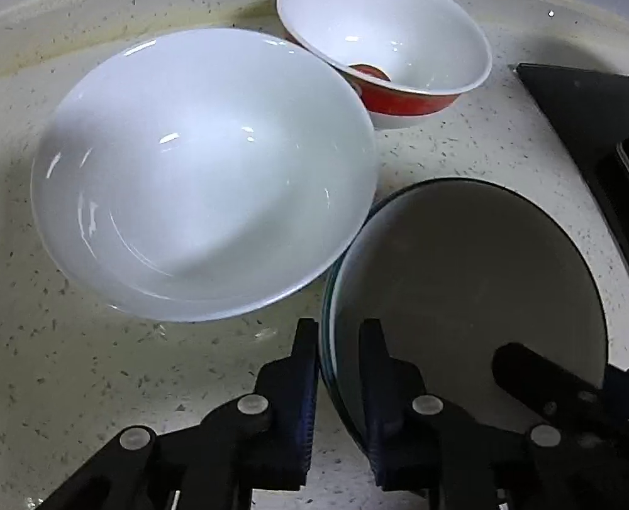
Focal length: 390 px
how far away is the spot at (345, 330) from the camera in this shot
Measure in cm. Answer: 10.3 cm.
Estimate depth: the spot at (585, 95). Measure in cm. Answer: 21.4 cm.
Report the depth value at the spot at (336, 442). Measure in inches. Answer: 4.6 in.
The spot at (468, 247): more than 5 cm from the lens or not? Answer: Yes.
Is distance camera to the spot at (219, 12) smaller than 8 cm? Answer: No.
